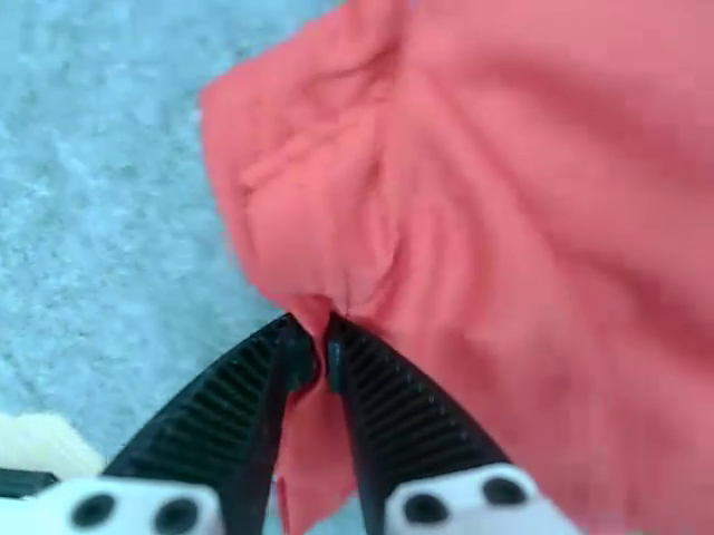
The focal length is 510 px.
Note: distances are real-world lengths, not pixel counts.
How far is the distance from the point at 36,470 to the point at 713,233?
8.02 inches

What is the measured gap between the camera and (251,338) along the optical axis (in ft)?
0.386

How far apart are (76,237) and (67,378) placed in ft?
0.150

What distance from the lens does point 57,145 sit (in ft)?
0.375

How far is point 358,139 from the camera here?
11.1 cm

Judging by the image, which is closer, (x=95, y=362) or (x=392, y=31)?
(x=392, y=31)

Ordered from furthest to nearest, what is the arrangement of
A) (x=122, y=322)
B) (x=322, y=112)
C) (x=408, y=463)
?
1. (x=122, y=322)
2. (x=322, y=112)
3. (x=408, y=463)

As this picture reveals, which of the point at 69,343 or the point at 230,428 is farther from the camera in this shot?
the point at 69,343

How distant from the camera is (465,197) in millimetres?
117

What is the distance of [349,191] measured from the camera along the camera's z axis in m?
0.115

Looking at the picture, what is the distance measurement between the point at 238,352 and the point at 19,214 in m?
0.064

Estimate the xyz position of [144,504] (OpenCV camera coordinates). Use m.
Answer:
(-0.029, 0.035, 0.073)

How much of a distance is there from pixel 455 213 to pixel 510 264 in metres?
0.019

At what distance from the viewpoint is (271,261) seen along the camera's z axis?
121 millimetres

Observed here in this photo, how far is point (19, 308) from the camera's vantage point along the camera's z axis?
13.4 cm

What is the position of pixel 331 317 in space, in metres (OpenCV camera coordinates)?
(-0.005, 0.014, 0.129)

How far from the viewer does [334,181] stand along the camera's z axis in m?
0.113

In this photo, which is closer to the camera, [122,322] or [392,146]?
[392,146]

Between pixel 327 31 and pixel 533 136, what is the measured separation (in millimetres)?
49

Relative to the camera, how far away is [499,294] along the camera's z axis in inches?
4.93

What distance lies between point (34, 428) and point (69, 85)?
10.6 centimetres

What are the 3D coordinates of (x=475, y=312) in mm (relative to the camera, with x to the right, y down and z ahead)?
(31, 13, 128)

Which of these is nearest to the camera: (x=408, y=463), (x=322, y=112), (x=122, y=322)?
(x=408, y=463)
